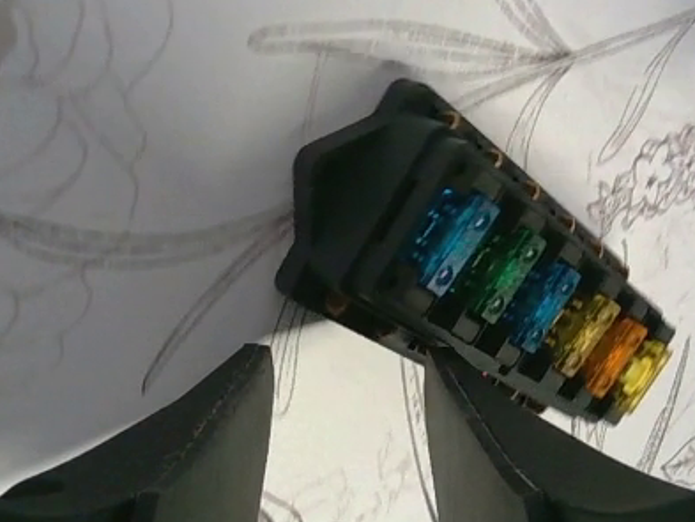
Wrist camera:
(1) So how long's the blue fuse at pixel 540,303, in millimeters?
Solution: 19
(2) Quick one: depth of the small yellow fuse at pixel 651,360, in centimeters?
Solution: 17.0
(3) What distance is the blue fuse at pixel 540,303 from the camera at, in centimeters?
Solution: 14.1
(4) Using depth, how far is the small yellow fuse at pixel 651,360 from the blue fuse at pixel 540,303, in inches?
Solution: 1.9
